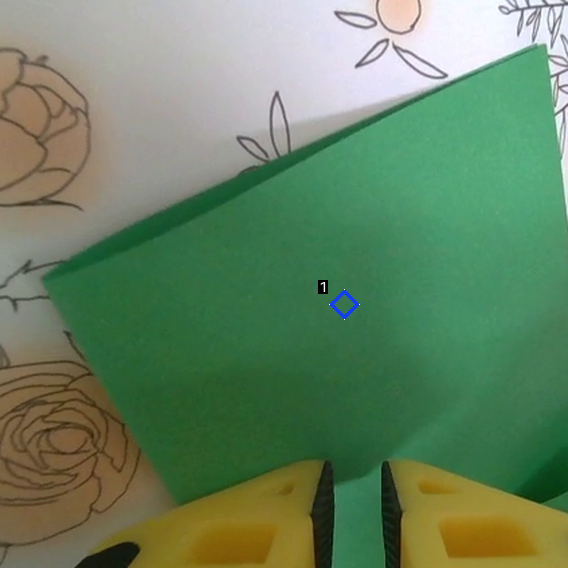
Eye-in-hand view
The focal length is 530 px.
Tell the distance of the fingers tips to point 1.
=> 3.3 cm.
